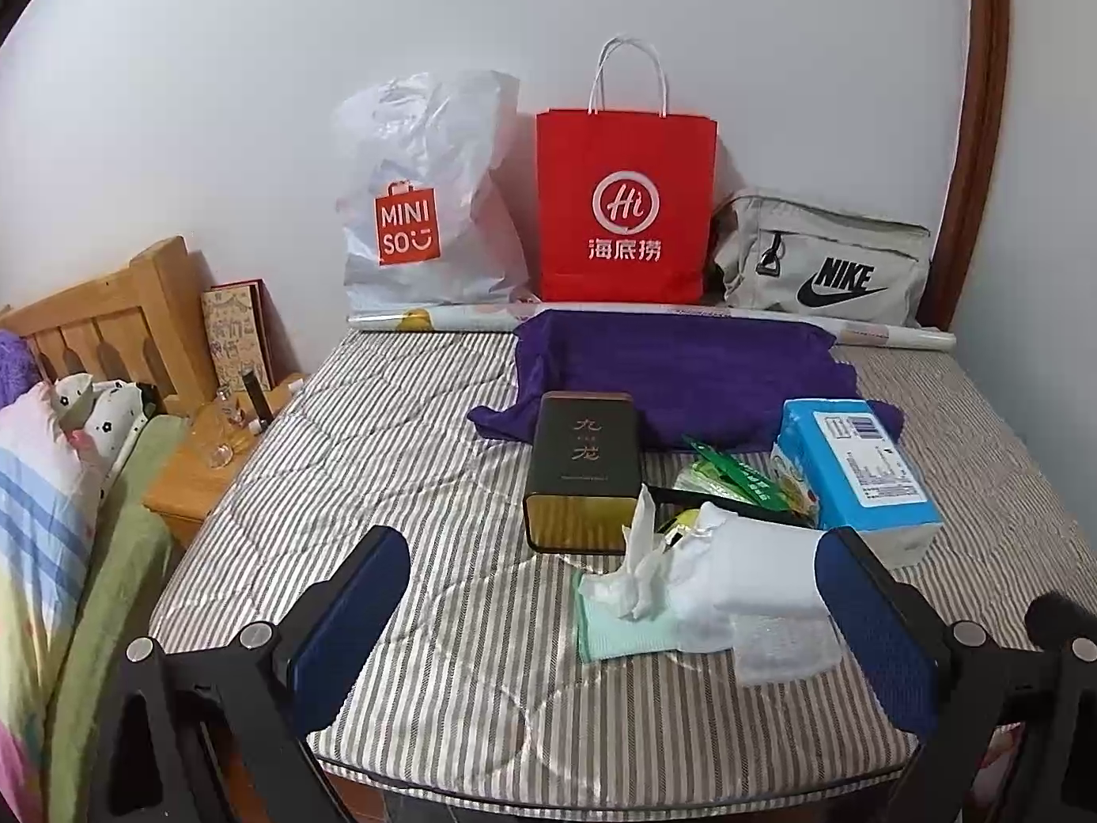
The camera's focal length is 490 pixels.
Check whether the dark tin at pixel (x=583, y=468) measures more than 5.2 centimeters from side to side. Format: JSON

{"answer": true}

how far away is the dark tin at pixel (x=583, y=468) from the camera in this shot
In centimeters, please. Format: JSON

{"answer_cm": 32.8}

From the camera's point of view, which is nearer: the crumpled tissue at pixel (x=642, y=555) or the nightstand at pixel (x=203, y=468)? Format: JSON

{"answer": "crumpled tissue"}

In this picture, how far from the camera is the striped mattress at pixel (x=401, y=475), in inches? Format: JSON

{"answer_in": 15.7}

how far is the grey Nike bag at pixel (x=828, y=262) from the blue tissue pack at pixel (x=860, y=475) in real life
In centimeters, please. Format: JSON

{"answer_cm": 38.7}

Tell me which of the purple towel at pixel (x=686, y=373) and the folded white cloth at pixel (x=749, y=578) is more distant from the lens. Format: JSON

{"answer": "purple towel"}

